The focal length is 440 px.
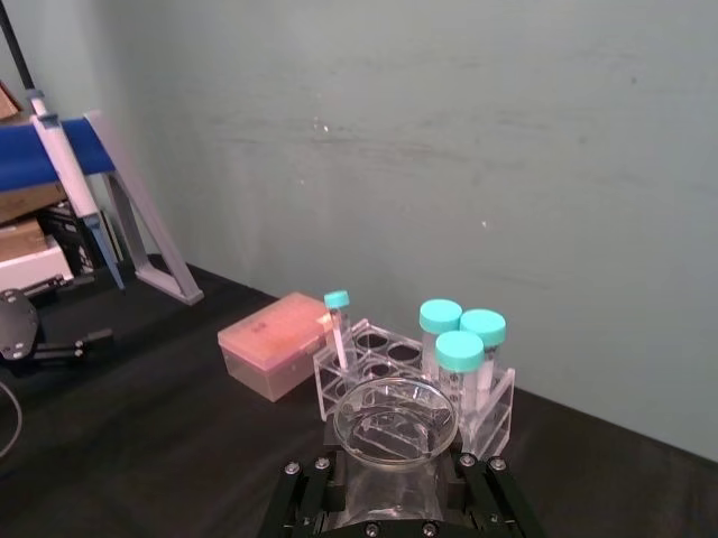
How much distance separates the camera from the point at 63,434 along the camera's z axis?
434 mm

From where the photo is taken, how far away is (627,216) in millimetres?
566

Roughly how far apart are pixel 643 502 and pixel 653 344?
351mm

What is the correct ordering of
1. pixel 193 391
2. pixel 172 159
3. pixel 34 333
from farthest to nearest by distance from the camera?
1. pixel 172 159
2. pixel 193 391
3. pixel 34 333

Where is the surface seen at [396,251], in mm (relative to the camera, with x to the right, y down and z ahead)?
(72, -34, 834)

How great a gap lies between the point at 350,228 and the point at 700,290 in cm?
56.8

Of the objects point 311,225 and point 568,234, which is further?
point 311,225

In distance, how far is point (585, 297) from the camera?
642mm

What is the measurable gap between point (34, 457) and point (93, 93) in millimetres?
1297

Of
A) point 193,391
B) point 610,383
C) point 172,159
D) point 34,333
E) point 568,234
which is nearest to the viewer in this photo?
point 34,333

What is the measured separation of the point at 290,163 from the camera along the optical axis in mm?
923

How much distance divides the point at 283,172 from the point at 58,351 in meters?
0.65

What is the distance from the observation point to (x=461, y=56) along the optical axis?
0.62m

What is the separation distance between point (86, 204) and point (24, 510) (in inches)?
12.81

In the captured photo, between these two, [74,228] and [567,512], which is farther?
[74,228]

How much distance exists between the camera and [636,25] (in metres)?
0.49

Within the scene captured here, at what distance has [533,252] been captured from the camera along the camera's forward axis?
66.4 centimetres

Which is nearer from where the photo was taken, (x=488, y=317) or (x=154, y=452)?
(x=488, y=317)

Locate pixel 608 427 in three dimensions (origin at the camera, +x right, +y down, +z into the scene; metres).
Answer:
(0.217, 0.137, 0.380)

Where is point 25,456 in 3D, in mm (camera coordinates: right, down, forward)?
(-315, 177, 415)

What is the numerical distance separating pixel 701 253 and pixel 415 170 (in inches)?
16.10

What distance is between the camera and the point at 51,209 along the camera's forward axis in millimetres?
1627

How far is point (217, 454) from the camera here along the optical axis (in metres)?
0.39
